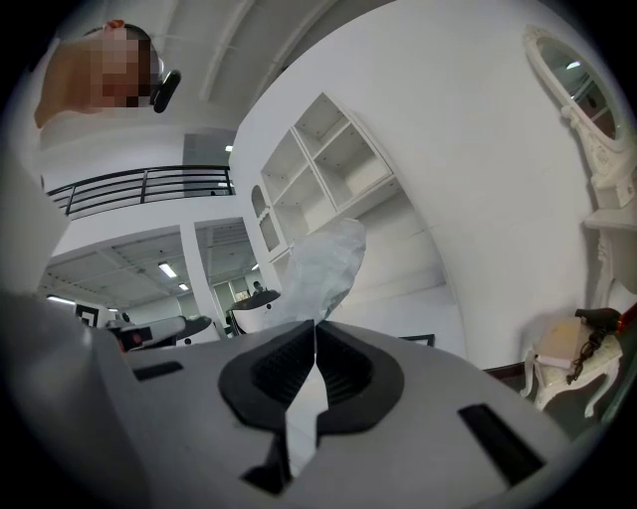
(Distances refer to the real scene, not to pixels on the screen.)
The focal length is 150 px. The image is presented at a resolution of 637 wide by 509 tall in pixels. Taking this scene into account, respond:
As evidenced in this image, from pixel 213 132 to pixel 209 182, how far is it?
169.0 cm

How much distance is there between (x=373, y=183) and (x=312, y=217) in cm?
61.2

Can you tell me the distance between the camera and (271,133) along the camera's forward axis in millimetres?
1280

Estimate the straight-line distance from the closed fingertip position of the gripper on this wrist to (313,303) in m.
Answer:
0.013

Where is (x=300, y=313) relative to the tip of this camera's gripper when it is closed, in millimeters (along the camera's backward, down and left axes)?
(-2, -4, 7)

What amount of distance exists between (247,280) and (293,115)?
7.028 m

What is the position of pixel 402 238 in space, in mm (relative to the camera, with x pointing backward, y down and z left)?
(-720, -60, -440)

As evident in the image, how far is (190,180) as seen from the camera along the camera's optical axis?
6.757 ft

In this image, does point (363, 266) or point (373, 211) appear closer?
point (373, 211)

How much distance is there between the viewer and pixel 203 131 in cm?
241.9

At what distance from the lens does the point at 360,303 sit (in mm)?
914

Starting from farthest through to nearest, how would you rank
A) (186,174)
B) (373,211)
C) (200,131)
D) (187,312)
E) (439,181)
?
(187,312) → (200,131) → (186,174) → (373,211) → (439,181)

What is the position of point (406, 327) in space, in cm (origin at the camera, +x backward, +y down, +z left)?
(-44.0, 27.0, -30.5)

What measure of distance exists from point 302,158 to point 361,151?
0.489 metres

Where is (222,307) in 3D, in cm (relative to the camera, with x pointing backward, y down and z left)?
(-573.5, 257.2, 422.8)

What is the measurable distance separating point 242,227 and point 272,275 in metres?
1.550

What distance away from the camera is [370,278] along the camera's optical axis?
0.895 m

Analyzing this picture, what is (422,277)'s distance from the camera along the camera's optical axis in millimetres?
655

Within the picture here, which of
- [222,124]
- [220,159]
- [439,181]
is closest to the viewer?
[439,181]

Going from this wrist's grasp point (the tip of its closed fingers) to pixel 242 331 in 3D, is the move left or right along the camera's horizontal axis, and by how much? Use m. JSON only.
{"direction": "left", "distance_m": 0.743}

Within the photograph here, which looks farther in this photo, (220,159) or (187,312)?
(187,312)

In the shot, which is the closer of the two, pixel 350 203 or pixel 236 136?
pixel 350 203

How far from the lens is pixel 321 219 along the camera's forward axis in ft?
3.358

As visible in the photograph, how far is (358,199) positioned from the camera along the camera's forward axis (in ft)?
1.923

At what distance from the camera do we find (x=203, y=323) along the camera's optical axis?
101.1cm

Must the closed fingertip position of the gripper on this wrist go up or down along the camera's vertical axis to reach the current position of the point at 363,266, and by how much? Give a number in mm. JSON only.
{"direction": "down", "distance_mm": 56}

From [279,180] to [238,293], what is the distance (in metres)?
6.683
